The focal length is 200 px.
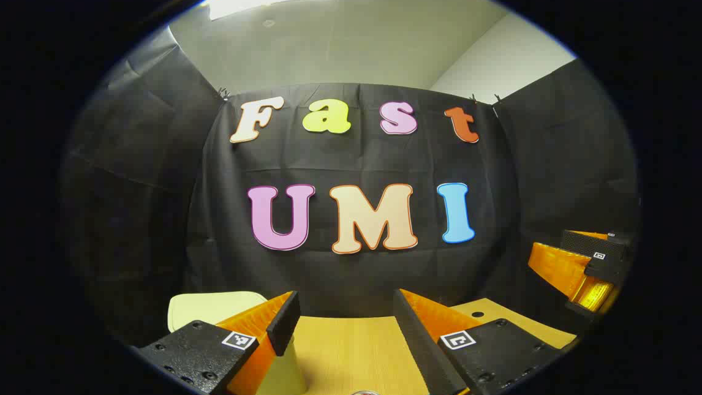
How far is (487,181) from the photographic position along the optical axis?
2.305 ft

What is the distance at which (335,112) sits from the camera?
833mm

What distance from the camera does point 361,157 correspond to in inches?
30.60

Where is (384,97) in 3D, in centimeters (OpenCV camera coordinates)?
(17.3, -57.8, 85.5)

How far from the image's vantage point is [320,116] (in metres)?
0.829

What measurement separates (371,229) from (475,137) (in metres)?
0.720

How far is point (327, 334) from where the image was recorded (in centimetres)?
48.4

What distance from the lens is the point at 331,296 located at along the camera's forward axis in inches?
25.85

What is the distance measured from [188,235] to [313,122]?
83.5 cm

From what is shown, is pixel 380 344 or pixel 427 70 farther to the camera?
pixel 427 70

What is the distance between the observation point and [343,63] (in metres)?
1.528

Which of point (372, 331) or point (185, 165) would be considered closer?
point (372, 331)

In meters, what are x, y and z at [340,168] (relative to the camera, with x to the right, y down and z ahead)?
(-0.042, -0.133, 0.762)

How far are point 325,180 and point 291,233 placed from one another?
26.4 cm

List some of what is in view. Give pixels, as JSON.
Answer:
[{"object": "bin", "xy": [214, 310]}, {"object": "smooth wooden table", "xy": [349, 361]}]

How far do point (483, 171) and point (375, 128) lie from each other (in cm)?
53.7

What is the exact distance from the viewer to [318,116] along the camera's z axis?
2.720 ft
